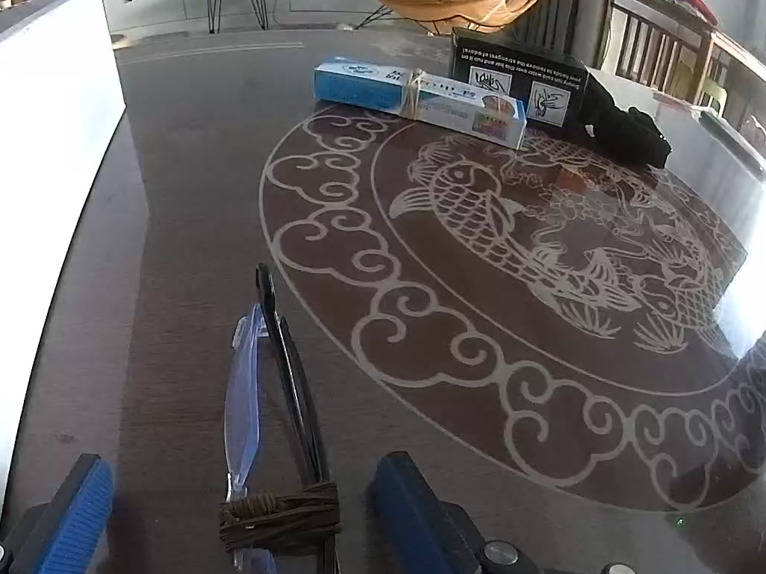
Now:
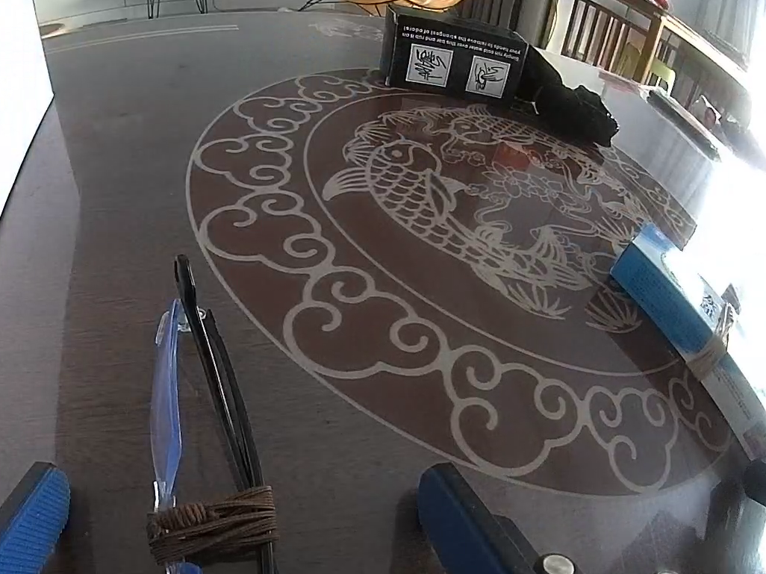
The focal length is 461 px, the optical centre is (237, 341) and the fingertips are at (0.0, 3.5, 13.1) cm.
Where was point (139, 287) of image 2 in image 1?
[214, 293]
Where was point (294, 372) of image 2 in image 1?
[361, 379]
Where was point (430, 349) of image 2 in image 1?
[488, 363]
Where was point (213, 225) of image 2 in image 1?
[285, 237]
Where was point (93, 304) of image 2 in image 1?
[171, 307]
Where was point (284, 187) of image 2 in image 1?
[353, 204]
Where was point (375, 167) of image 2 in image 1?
[438, 187]
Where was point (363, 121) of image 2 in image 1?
[426, 141]
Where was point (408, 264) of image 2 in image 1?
[469, 281]
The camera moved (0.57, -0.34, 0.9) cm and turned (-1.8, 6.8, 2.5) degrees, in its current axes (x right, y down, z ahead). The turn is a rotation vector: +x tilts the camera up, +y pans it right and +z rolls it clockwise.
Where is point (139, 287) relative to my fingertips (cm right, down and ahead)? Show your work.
Same point in image 1: (214, 293)
Lens distortion: too large to triangulate
Estimated depth ≈ 16.7 cm
Right of the camera = (x - centre x) · depth / focal length = (139 - 237) · 16.7 / 461 = -3.6 cm
Down from the camera = (y - centre y) · depth / focal length = (287 - 341) · 16.7 / 461 = -2.0 cm
Offset = (right, down, depth) - fingertips = (-3.6, -2.0, 16.7) - (0.0, 3.5, 13.1) = (-3.6, -5.5, 3.6) cm
Between the fingers? no
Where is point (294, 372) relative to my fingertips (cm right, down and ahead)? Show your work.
Same point in image 1: (361, 379)
Lens distortion: small
Without the rotation = (361, 379) rotated by (1.8, -6.8, -2.5) degrees = (305, 360)
Parallax in y = 360 - 372 = -12 px
Pixels from centre = 360 - 341 = 19 px
Depth = (focal length · move down - pixels from centre · move ahead) / parallax = (461 · (-0.34) - 19 · 0.9) / (-12) = (-156.74 - 17.1) / (-12) = -173.84 / (-12) = 14.5 cm
Right of the camera = (x - centre x) · depth / focal length = (294 - 237) · 14.5 / 461 = 1.8 cm
Down from the camera = (y - centre y) · depth / focal length = (372 - 341) · 14.5 / 461 = 1.0 cm
Offset = (right, down, depth) - fingertips = (1.8, 1.0, 14.5) - (0.0, 3.5, 13.1) = (1.8, -2.5, 1.4) cm
Between the fingers? no
